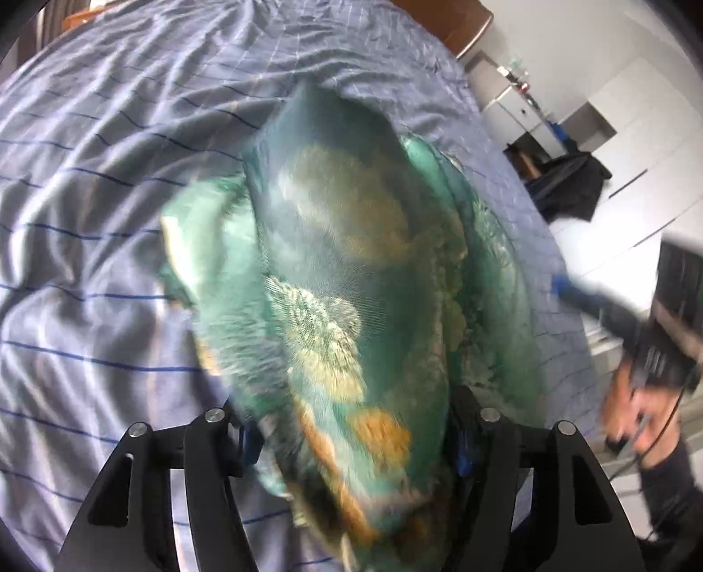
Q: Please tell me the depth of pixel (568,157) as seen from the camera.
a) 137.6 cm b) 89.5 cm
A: a)
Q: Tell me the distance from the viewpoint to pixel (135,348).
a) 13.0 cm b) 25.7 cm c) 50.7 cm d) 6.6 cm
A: a)
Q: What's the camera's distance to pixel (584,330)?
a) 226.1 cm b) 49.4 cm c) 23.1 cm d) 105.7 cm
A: b)
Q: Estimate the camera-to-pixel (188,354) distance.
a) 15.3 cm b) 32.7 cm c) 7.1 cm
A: a)
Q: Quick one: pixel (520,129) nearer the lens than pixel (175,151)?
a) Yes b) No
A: b)
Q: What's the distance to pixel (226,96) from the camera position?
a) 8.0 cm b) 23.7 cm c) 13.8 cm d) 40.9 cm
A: b)
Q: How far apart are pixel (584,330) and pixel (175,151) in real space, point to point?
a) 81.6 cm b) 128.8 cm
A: a)
